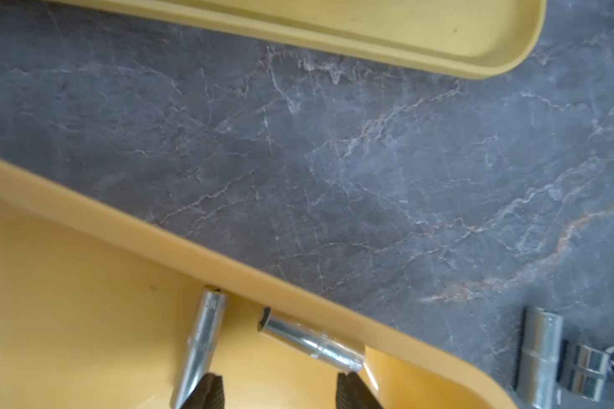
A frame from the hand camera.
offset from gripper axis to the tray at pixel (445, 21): 3.3 inches right; 4.3 inches up
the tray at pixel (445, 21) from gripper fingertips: 6.8 inches
